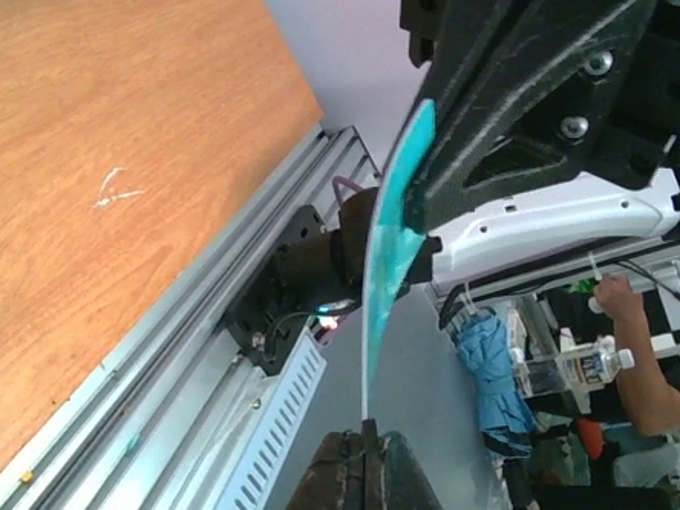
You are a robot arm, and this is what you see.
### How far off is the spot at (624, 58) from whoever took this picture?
about 15.0 cm

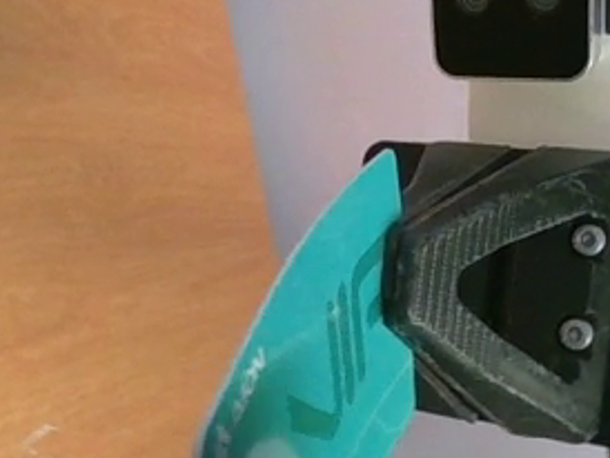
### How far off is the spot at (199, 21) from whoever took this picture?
about 75.6 cm

